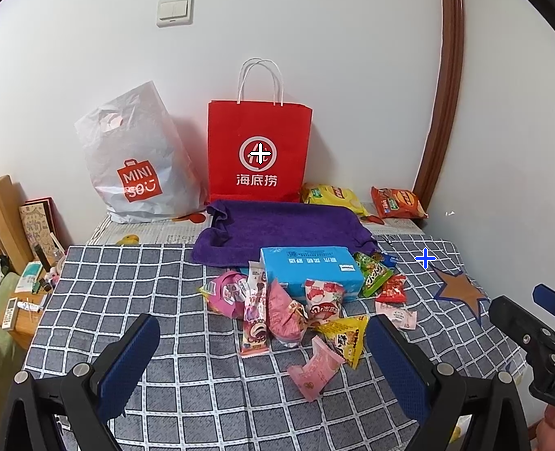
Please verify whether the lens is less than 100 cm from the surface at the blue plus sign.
Yes.
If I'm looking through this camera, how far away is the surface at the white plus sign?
I'd say 55.4 cm.
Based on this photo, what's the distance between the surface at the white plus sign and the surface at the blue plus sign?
It's about 46.2 cm.
